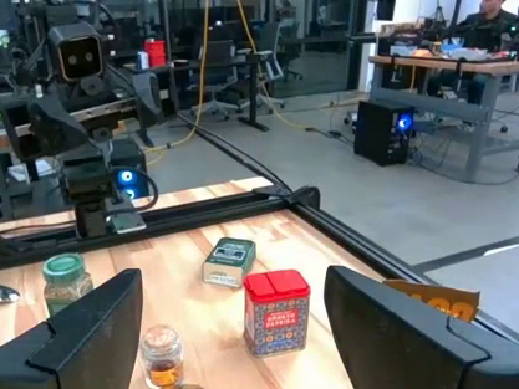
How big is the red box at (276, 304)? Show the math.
Actual size ≈ 9.1 cm
Endpoints: (276, 271), (276, 353)
Size in pixels = 353 − 271 = 82 px
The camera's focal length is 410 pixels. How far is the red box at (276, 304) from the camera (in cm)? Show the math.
Depth = focal length × actual size / size in pixels = 410 × 9.1 / 82 = 45.5 cm
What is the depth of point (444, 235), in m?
2.35
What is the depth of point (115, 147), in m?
2.37
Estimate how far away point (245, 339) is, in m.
0.47
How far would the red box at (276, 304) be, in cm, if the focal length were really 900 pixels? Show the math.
Depth = focal length × actual size / size in pixels = 900 × 9.1 / 82 = 99.9 cm
